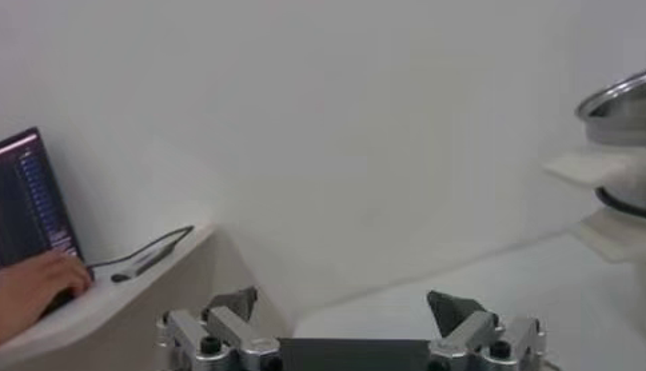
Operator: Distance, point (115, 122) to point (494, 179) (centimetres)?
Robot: 60.8cm
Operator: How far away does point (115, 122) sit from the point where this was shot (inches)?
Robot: 28.3in
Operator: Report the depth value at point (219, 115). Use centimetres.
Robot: 69.4cm
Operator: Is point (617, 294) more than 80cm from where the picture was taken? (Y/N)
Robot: N
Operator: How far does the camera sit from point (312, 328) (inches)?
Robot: 26.7in
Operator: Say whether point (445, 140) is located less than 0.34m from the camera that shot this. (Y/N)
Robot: N
